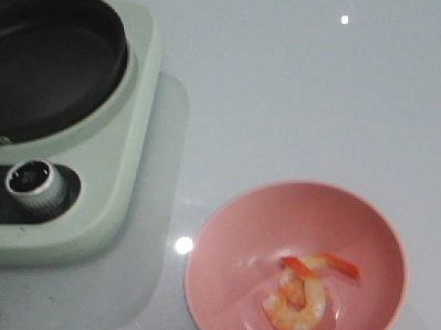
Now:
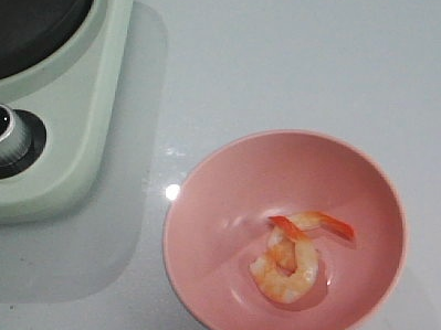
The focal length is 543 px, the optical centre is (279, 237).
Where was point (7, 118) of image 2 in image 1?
[47, 171]
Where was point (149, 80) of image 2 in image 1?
[172, 138]
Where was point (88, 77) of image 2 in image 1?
[119, 135]
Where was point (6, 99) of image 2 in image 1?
[45, 155]
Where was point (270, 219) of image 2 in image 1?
[281, 259]
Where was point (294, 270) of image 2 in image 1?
[304, 306]
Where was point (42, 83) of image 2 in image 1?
[78, 140]
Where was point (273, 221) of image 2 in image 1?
[284, 261]
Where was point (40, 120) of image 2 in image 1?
[75, 173]
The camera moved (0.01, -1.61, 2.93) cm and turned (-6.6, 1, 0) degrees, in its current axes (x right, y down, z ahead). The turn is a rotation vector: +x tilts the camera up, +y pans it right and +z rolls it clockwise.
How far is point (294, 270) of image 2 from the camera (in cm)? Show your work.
Match in image 1: (304, 306)
Lens distortion: small
Corrected for the turn = (304, 306) rotated by (6.6, -1, 0) degrees = (294, 243)
Shift in y = 243 - 270 = -27 px
Pixels from centre = 243 - 237 = 6 px
Depth = (focal length * move down - pixels from centre * move ahead) / shift = (543 * (-1.61) - 6 * 2.93) / (-27) = (-874.23 - 17.58) / (-27) = -891.81 / (-27) = 33.0 cm
